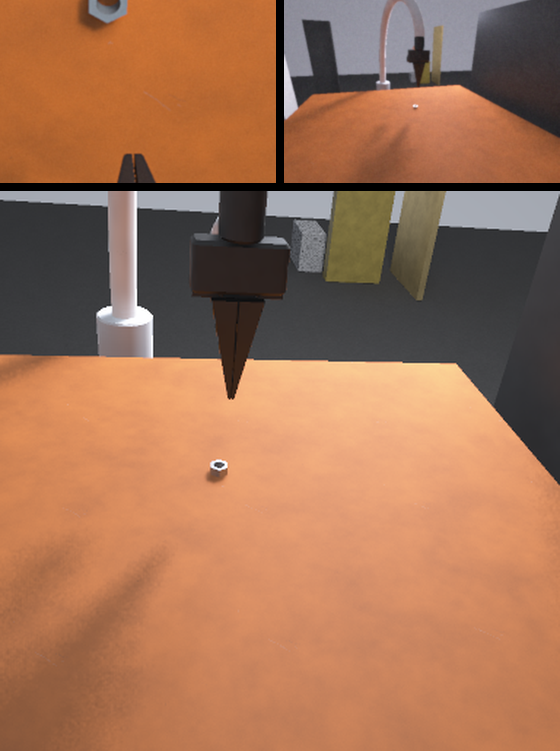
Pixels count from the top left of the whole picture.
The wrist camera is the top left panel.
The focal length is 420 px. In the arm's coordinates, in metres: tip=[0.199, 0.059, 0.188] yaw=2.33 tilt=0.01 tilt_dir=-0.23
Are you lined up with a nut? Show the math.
Nut: at (112, 9)
Where the gripper would land: (121, 20)
Error right in the picture ≈ -0.005 m
Error up in the picture ≈ 0.009 m
Picture right, in the arm's axes = (cos(yaw), sin(yaw)) = (cos(2.33), sin(2.33)) = (-0.688, 0.725)
Picture up, in the arm's axes = (-sin(yaw), cos(yaw)) = (-0.725, -0.688)
Move = error right × picture right + error up × picture up = -0.005 × (-0.688, 0.725) + 0.009 × (-0.725, -0.688) = (-0.003, -0.010) m
Goal = tip + move = (0.199, 0.059) + (-0.003, -0.010) = (0.196, 0.049) m
Distance to move = √((-0.003)² + (-0.010)²) = 0.010 m
Lined up (within 0.02 m)? 0.010 < 0.02, so yes
